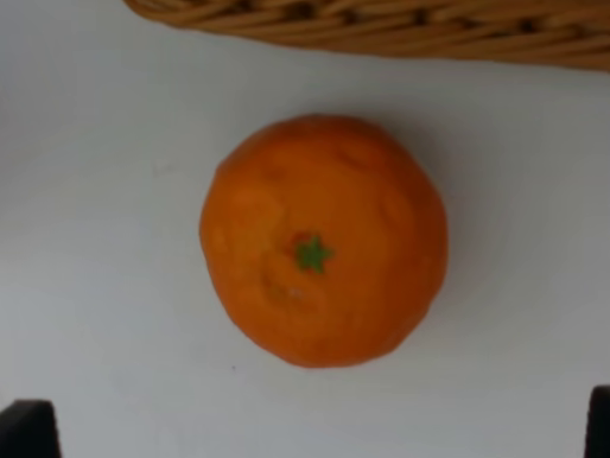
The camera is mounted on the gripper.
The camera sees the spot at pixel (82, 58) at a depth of 25 cm.
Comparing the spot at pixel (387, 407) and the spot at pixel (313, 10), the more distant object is the spot at pixel (387, 407).
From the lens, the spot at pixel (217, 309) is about 25 cm away.
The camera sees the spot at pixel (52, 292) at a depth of 25 cm.
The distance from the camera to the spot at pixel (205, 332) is 25 cm.
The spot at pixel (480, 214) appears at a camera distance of 24 cm.
